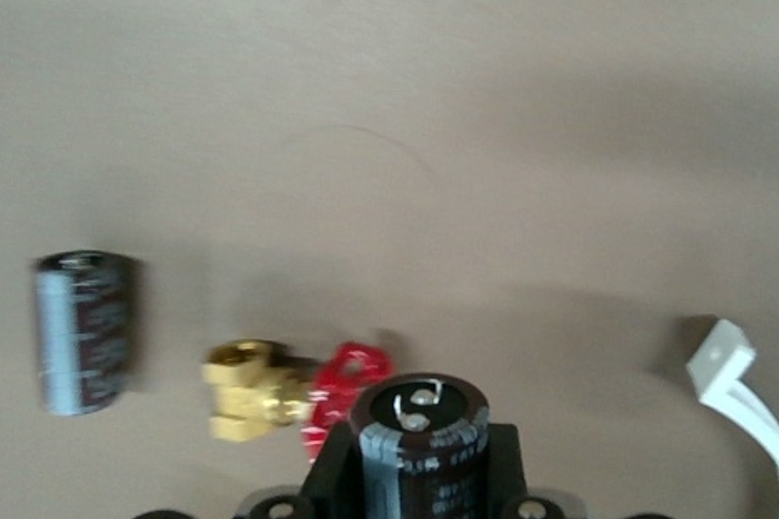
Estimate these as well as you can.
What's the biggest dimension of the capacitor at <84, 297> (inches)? My estimate is 2.6 in.
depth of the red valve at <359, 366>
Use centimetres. Roughly 23.7 cm from the viewpoint.
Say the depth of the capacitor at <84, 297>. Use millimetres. About 247 mm from the camera.
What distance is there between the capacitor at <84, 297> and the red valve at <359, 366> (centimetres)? The distance is about 11.1 cm.
